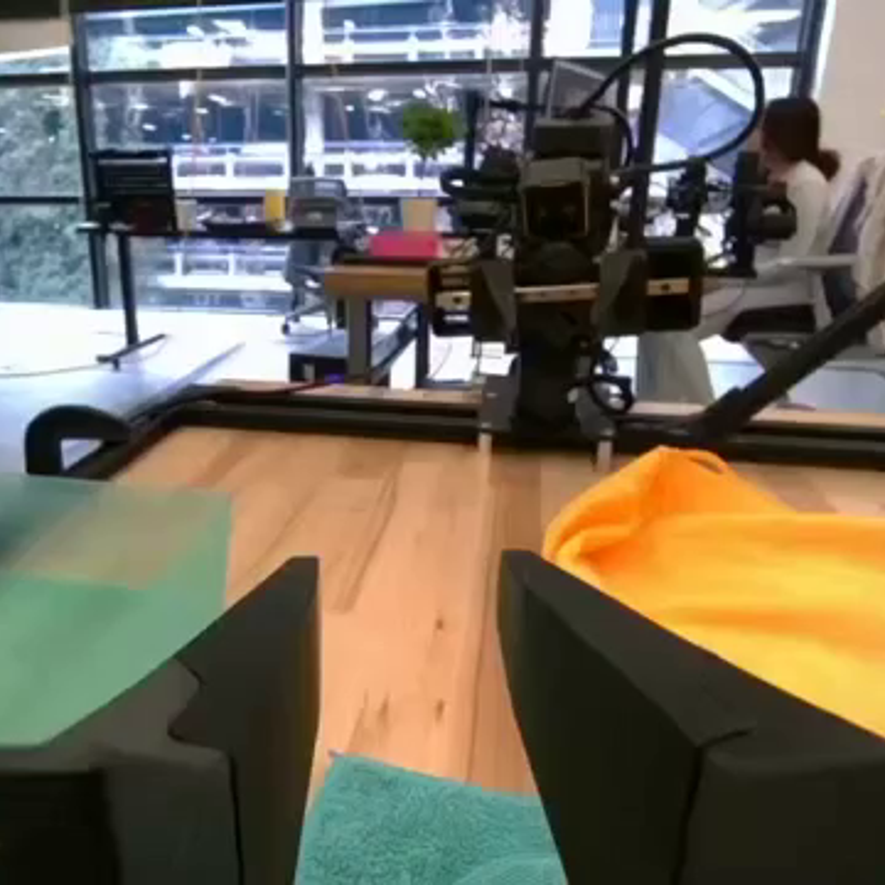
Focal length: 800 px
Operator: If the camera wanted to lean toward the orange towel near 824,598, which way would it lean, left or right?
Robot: right
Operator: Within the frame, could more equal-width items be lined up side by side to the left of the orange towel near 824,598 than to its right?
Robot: yes
